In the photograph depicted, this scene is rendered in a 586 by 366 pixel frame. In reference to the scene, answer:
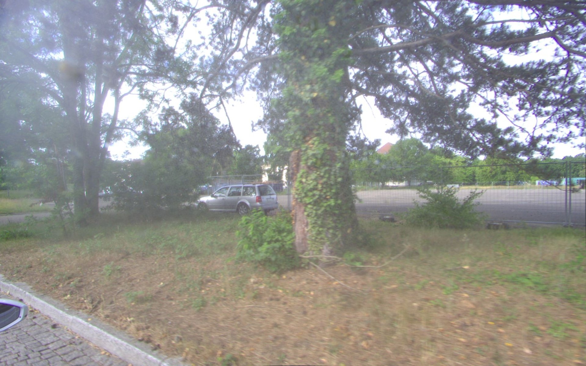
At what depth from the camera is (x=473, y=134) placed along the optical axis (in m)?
9.40

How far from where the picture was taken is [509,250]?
5.21m

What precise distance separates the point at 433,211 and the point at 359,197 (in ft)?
22.1

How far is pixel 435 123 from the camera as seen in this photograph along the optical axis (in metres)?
12.4

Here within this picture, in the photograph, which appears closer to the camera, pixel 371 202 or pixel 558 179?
pixel 558 179

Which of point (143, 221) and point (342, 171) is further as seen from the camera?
point (143, 221)

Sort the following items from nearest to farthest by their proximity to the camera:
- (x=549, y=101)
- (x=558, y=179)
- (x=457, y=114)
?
(x=549, y=101), (x=558, y=179), (x=457, y=114)

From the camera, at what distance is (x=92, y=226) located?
31.2 ft

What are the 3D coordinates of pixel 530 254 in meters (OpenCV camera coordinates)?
(3.91, 1.04, 4.93)

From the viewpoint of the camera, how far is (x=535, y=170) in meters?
7.96

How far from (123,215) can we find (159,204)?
6.20 ft

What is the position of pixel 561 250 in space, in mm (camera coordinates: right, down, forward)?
(4593, 1016, 5135)

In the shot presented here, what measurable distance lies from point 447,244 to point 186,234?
5763 mm

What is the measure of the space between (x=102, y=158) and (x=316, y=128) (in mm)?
8653

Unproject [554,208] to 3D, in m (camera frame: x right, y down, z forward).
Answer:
(14.36, 1.05, 16.48)

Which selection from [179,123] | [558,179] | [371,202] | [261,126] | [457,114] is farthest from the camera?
[371,202]

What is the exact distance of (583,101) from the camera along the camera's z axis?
21.0 ft

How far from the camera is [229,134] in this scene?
36.5 feet

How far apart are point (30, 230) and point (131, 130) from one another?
525cm

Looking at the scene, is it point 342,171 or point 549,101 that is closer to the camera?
point 342,171

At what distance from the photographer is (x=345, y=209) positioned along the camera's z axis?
4064 millimetres

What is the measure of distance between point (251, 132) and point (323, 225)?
9781mm

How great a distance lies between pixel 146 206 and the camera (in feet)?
36.7
